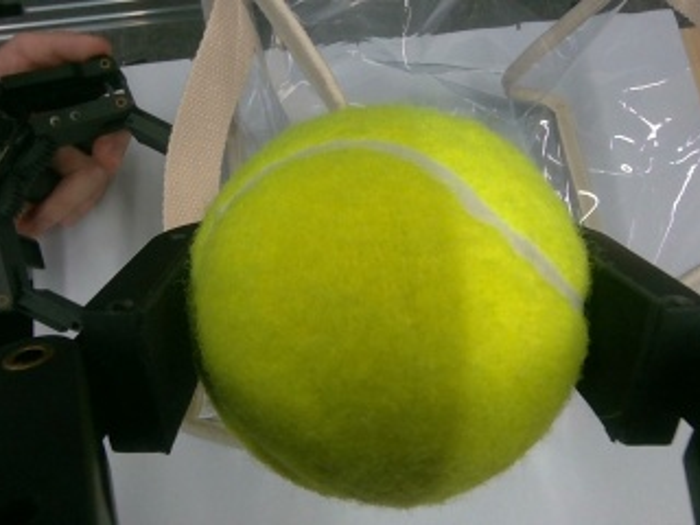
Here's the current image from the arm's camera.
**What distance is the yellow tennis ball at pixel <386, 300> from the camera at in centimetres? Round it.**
7 centimetres, roughly.

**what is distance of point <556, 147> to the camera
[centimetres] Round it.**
Looks like 35 centimetres.

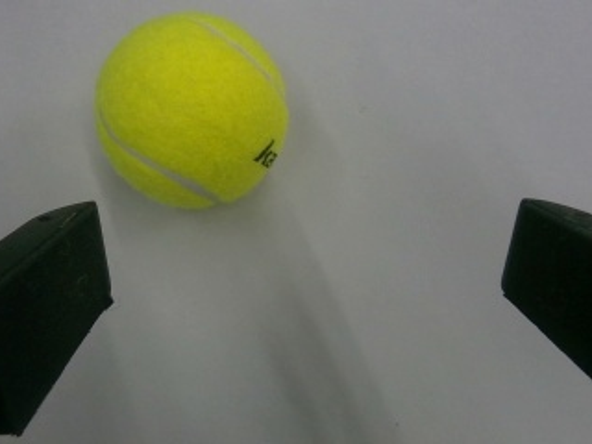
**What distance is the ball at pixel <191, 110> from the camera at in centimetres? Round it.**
11 centimetres, roughly.

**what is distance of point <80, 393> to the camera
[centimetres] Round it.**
Looks like 14 centimetres.

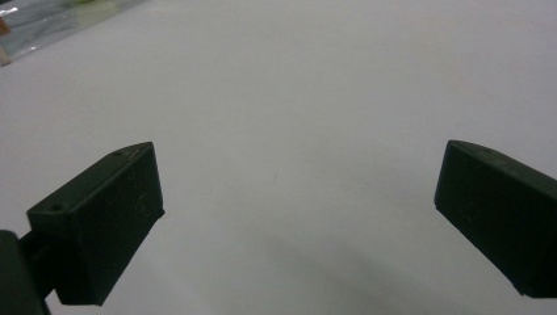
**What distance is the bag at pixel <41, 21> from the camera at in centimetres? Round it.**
41 centimetres, roughly.

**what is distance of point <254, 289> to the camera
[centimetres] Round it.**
Looks like 13 centimetres.

